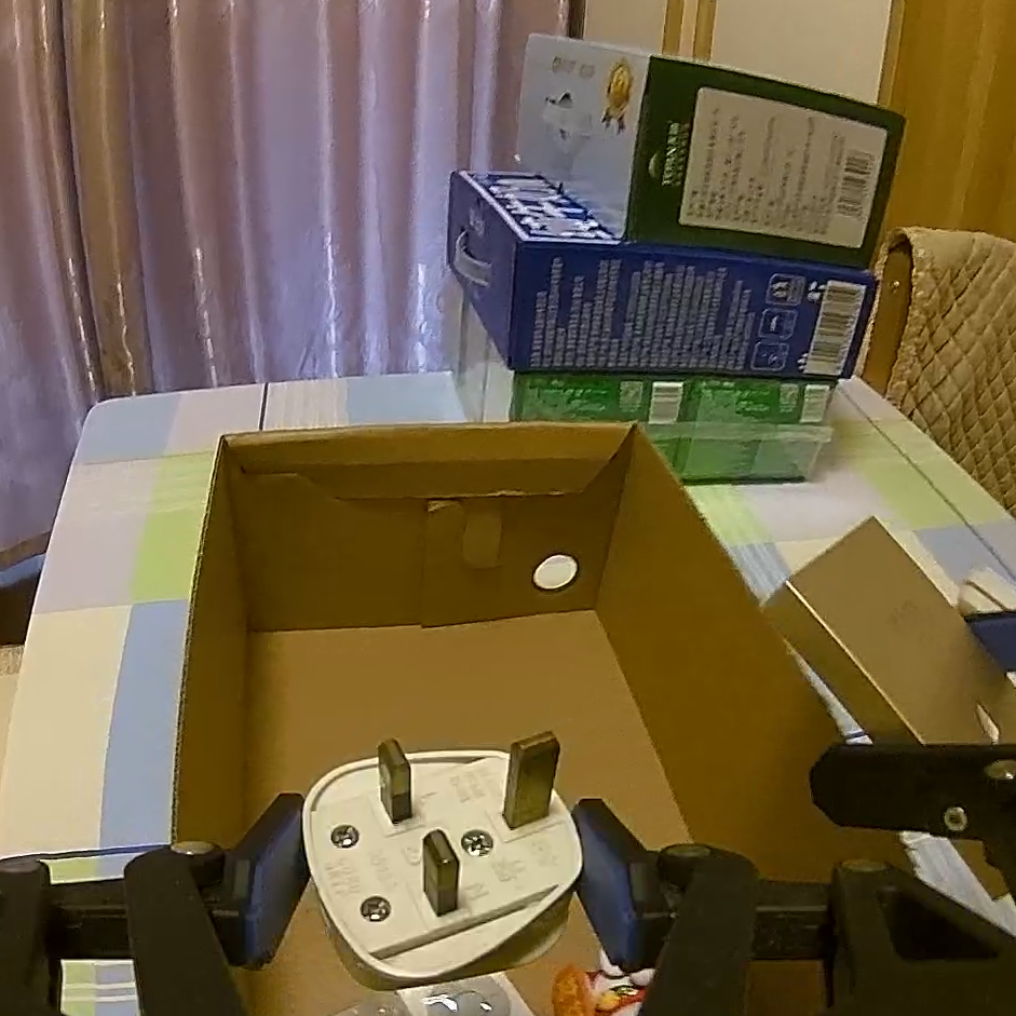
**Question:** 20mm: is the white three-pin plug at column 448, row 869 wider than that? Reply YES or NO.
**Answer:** YES

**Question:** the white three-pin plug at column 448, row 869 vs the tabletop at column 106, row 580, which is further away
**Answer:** the tabletop

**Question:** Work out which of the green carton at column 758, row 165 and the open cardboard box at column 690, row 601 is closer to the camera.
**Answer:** the open cardboard box

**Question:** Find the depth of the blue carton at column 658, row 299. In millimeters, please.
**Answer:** 485mm

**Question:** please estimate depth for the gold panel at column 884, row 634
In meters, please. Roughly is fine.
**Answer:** 0.18m

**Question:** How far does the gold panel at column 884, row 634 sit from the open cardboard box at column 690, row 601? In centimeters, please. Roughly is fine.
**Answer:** 18cm

